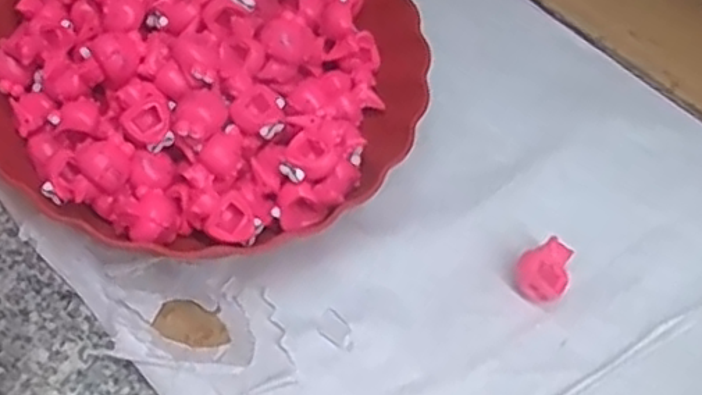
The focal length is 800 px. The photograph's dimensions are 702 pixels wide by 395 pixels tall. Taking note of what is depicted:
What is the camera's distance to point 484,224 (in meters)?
0.441

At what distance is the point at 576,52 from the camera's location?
51.2 cm

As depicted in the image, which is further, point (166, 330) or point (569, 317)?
point (569, 317)

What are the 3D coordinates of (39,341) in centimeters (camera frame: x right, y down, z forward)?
(-15.3, 7.1, 37.8)

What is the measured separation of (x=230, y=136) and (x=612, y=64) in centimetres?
25.5

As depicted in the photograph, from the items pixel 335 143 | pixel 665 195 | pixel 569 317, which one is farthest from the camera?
pixel 665 195

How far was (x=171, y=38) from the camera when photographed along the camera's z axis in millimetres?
404

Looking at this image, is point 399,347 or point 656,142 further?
point 656,142

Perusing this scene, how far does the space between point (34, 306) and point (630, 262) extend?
0.308 metres

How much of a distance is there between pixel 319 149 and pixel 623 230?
17.8 centimetres

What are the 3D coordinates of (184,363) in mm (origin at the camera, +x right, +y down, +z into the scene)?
(-80, 79, 379)

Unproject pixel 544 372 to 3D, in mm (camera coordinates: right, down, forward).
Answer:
(90, 83, 408)

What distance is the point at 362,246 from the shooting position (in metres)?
0.419

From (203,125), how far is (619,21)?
292 millimetres

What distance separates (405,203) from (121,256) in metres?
0.152

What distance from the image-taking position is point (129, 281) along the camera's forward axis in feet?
1.275

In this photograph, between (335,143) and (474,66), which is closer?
(335,143)

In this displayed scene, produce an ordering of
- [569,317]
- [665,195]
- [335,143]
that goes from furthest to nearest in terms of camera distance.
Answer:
[665,195] → [569,317] → [335,143]

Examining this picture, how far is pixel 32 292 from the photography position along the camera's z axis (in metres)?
0.388

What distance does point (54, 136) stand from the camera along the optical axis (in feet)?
1.280

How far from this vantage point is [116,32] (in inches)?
15.37

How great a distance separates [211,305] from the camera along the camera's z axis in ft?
1.289

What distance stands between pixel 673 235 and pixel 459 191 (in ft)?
0.374
